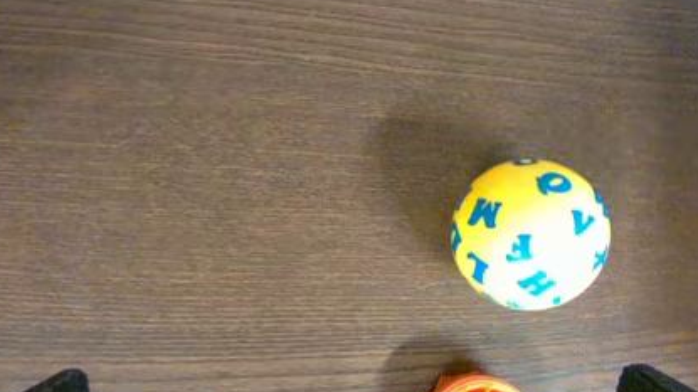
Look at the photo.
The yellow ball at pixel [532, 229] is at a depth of 21.1 centimetres.
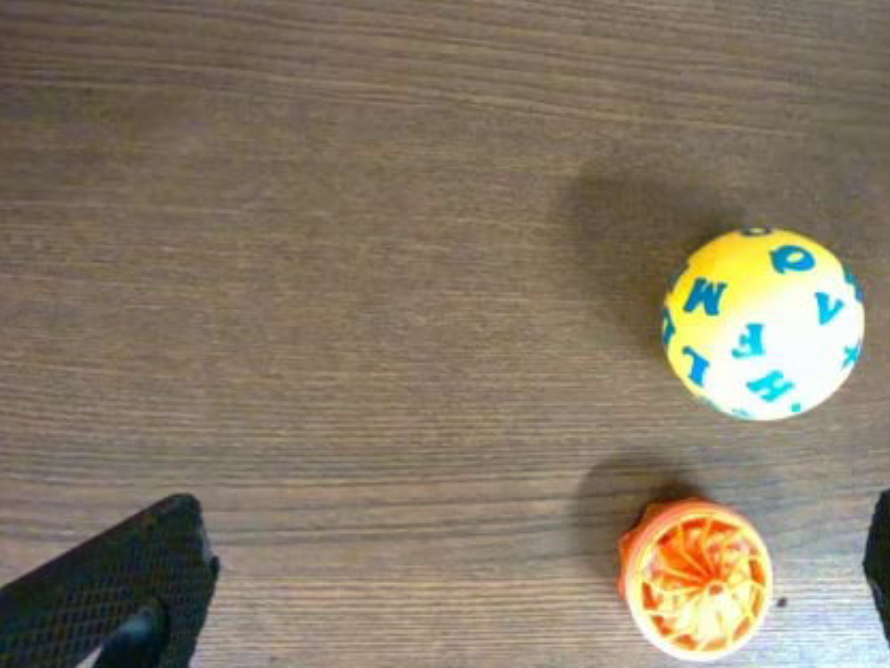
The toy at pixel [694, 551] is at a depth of 23.8 centimetres.
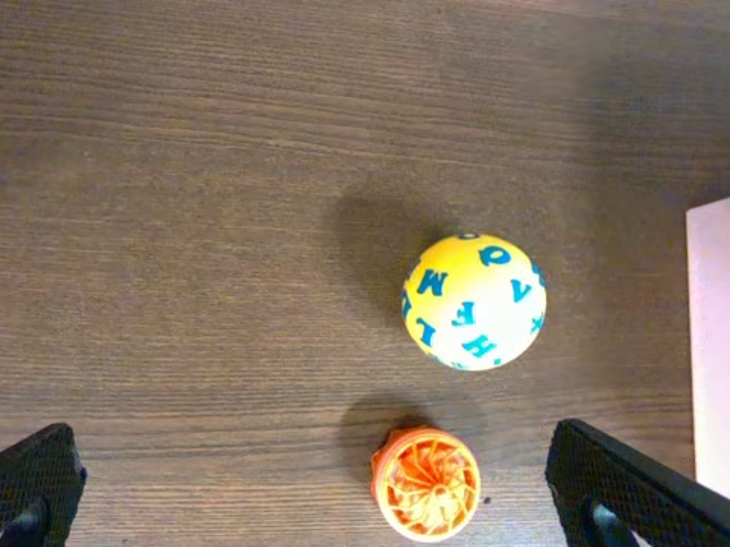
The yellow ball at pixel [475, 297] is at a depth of 21.1 centimetres.
